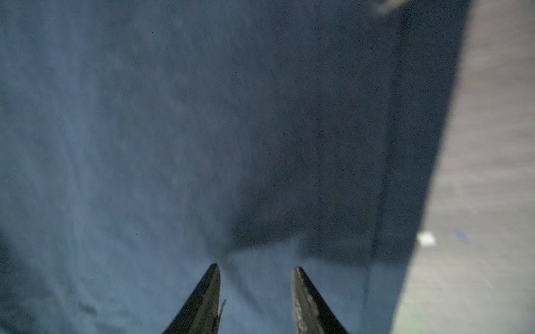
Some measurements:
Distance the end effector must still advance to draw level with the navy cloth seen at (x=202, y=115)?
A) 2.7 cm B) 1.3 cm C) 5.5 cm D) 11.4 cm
A)
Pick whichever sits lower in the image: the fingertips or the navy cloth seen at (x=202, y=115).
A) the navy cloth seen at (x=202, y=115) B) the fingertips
B)
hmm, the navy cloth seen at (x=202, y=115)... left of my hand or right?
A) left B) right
A)
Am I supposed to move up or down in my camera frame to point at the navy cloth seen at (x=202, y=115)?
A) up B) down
A)
